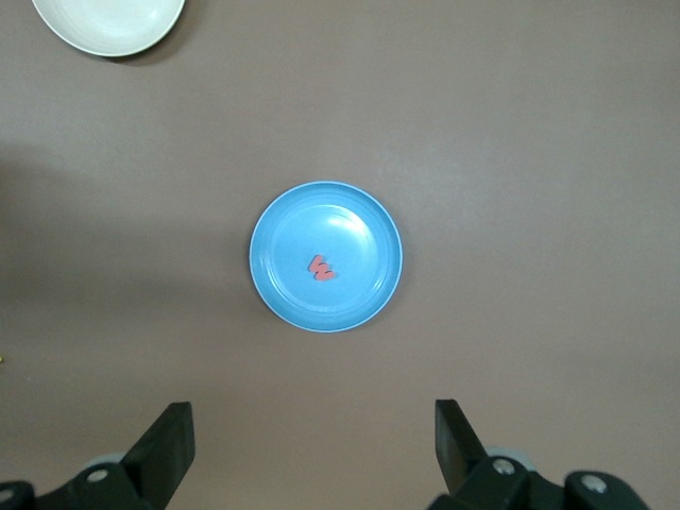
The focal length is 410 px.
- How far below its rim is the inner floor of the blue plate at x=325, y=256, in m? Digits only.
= 0.016
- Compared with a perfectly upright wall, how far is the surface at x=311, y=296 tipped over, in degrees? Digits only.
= 88
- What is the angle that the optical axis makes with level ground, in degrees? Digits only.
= 84
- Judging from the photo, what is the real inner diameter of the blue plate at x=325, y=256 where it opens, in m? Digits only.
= 0.186
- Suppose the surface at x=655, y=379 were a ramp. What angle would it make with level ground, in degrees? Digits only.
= 0
